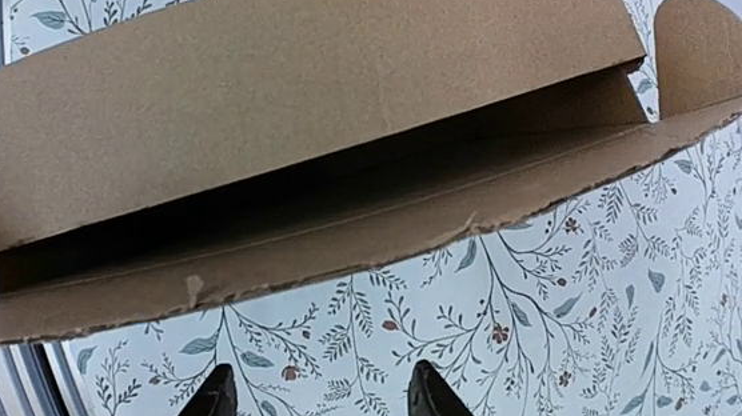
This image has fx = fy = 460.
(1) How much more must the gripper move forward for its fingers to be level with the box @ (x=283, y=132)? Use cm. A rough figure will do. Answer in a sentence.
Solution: The forward offset of the box @ (x=283, y=132) from the gripper's fingertips along the tool axis is 5 cm.
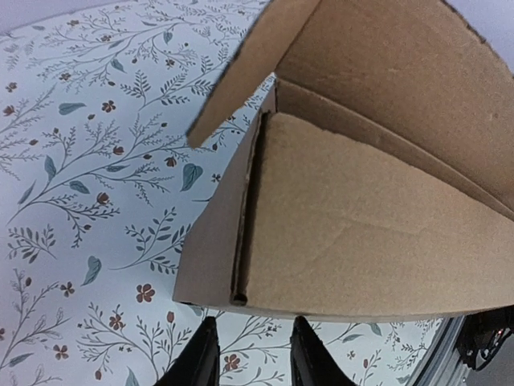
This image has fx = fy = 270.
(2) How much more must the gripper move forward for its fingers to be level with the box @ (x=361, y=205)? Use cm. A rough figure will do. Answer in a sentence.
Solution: The forward offset of the box @ (x=361, y=205) from the gripper's fingertips along the tool axis is 2 cm.
